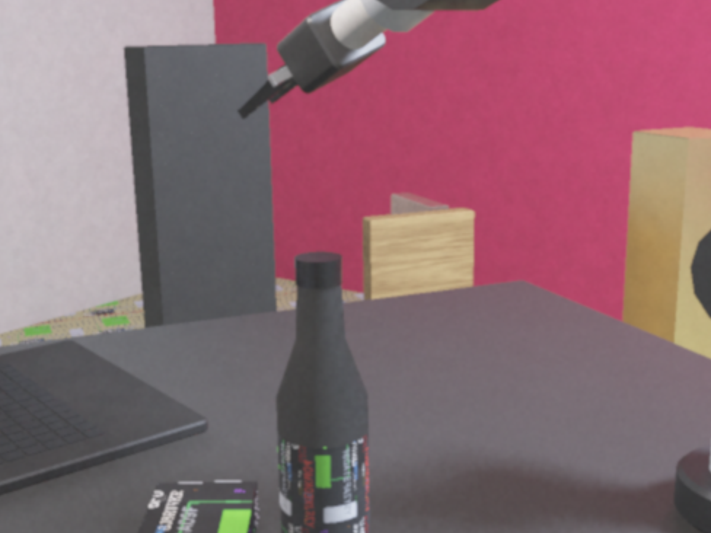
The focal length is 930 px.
Query: The laptop at column 40, row 412 and the box at column 198, row 529: which one is nearer to the camera?
Result: box
Query: From where the camera stands, is the bottle at column 322, row 449 or point column 600, row 351 closer?
Result: bottle at column 322, row 449
Query: Which has the lower depth value, point column 491, row 389 or point column 232, row 249?
Result: point column 491, row 389
Query: Range to point column 332, row 382 (centimetres)?
Result: 57.7
Query: Distance of point column 566, row 524 from the lens (centimetres)?
Result: 71.0
